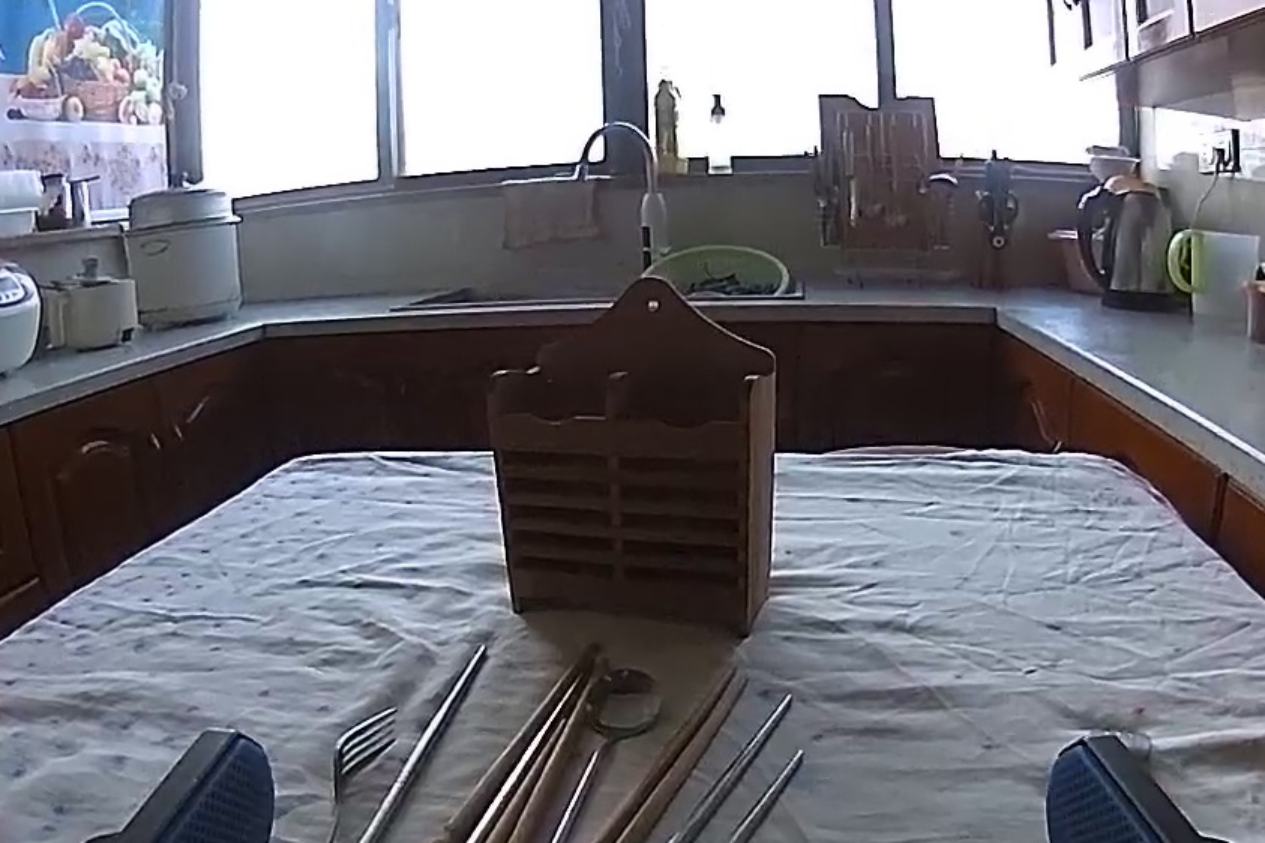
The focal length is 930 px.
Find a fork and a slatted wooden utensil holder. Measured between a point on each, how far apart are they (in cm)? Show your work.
Fork: at (357, 749), depth ≈ 38.5 cm
Slatted wooden utensil holder: at (634, 444), depth ≈ 48.6 cm
Offset in the image plane ≈ 18.3 cm
Depth offset = 48.6 - 38.5 = 10.1 cm
Total distance = √(offset in the image plane² + depth offset²) = √(18.3² + 10.1²) = 20.9 cm
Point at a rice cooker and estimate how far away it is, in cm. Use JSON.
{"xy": [183, 234], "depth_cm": 177.7}
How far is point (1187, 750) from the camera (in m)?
0.342
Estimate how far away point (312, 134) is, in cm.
240.6
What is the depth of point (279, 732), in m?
0.396
